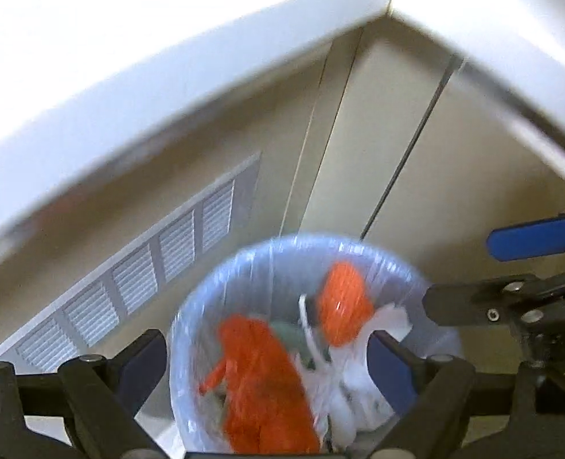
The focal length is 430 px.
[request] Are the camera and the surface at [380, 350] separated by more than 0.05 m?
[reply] yes
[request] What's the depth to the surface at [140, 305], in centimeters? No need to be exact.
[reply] 30 cm.
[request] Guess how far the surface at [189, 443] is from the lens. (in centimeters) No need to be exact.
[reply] Looks like 27 cm.
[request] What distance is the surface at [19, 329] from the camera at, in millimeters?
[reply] I'd estimate 194 mm.
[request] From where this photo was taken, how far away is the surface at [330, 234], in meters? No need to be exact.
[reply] 0.46 m.
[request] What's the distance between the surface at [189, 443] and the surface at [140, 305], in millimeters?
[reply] Looks like 106 mm.
